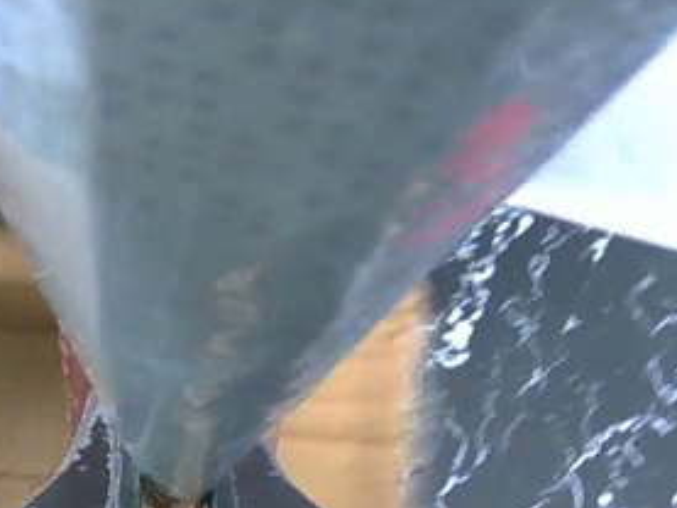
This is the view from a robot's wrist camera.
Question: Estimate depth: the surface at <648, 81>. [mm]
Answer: 787 mm

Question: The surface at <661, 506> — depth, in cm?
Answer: 62.8 cm

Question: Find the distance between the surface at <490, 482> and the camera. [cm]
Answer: 63.8 cm

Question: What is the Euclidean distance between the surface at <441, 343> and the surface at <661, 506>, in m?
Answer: 0.189 m

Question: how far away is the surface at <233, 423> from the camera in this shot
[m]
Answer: 0.088 m

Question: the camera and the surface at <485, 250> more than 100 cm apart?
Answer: no

